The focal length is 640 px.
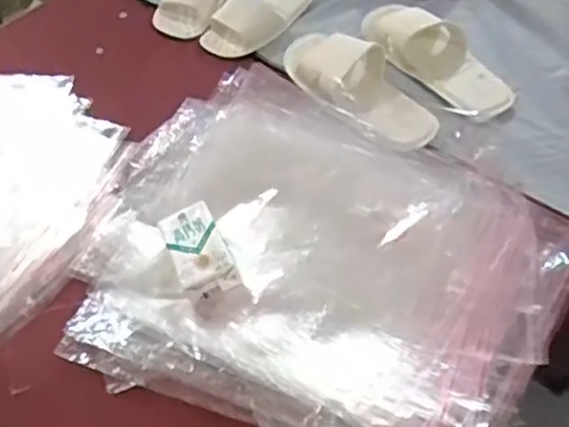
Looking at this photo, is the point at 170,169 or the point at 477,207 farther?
the point at 170,169

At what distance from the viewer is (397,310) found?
0.671 metres

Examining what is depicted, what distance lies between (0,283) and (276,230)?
0.330m

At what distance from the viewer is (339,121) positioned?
78.4 centimetres

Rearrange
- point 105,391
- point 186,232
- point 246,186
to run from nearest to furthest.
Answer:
point 105,391 < point 186,232 < point 246,186

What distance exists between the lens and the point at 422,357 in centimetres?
64.4

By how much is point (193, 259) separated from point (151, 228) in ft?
0.289

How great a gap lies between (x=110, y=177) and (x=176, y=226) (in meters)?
0.140

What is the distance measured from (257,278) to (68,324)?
0.219 meters

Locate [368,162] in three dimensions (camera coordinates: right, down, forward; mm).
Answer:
(101, -62, 768)

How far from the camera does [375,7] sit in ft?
3.322

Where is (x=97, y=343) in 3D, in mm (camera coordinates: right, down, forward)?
(-203, 141, 688)

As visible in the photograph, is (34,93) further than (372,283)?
Yes

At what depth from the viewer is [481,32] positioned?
0.966 metres

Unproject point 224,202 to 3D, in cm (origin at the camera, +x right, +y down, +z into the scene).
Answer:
(-7.5, -1.4, 79.9)

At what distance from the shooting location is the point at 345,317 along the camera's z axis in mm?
673

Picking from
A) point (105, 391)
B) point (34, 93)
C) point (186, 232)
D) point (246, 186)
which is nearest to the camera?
point (105, 391)

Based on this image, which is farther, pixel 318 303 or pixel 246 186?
pixel 246 186

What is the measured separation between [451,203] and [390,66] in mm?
273

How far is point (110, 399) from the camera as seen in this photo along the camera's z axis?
2.126 ft

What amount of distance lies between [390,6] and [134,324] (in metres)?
0.617

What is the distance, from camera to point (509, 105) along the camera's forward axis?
2.796ft

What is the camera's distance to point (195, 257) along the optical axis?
70.3 centimetres
